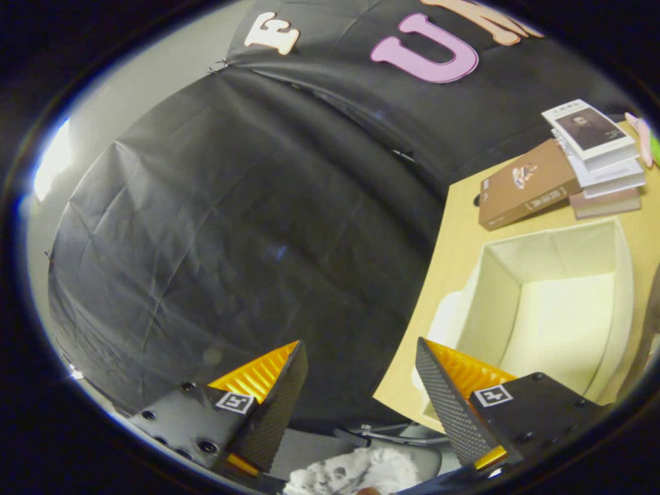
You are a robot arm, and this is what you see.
Between the surface at (368, 405) and the brown book at (526, 182), the one closer to the camera is the brown book at (526, 182).
From the lens, the wooden table at (460, 226) is about 60.5 cm away.
The camera sees the surface at (530, 219) at a depth of 36.0 cm.
The camera sees the surface at (455, 158) at a depth of 76.0 cm.
The surface at (485, 190) sits 51.3 cm from the camera.
Of the two, the surface at (257, 329) and the surface at (467, 413), the one nearest the camera is the surface at (467, 413).
